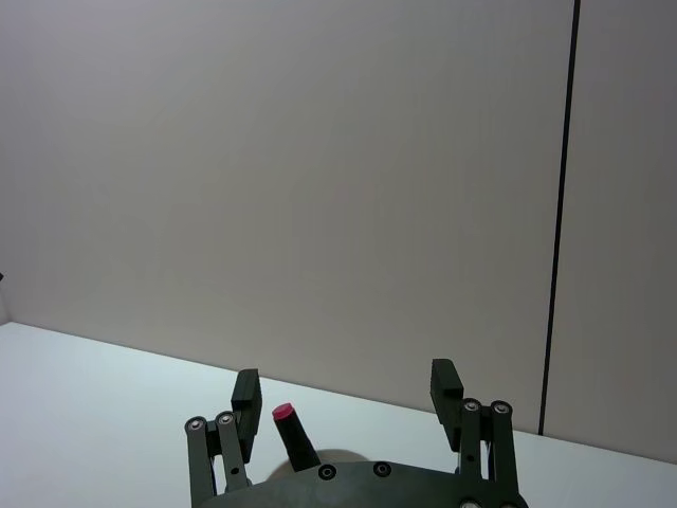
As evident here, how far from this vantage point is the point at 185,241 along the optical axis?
563 mm

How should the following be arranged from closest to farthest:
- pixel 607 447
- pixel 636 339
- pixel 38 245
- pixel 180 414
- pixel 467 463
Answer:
pixel 467 463
pixel 636 339
pixel 607 447
pixel 180 414
pixel 38 245

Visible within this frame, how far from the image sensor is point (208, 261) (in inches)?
21.96

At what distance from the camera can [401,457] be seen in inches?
16.75

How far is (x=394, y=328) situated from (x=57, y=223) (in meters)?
0.565

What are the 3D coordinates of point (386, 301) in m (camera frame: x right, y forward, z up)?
(0.056, 0.466, -0.052)

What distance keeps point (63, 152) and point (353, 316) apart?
0.488m

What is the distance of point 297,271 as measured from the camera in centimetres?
50.3

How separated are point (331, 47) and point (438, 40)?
0.339 feet

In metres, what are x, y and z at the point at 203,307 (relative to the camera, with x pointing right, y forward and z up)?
(-0.188, 0.589, -0.075)

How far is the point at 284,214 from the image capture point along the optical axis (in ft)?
1.596

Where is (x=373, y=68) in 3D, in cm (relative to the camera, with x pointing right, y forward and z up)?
(3.6, 39.4, 17.7)

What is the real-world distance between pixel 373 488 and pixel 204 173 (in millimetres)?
480

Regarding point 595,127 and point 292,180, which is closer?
point 595,127

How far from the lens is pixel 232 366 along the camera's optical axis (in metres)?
0.599

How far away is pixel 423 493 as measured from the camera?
9.0 centimetres

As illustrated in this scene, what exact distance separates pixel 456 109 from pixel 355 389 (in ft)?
1.129

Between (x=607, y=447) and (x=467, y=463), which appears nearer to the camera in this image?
(x=467, y=463)

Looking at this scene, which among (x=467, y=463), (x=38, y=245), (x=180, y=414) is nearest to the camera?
(x=467, y=463)

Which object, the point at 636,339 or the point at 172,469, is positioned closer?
the point at 636,339

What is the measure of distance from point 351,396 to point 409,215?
0.813 feet

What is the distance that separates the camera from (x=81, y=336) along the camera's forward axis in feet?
2.413

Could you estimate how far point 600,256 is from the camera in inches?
14.26
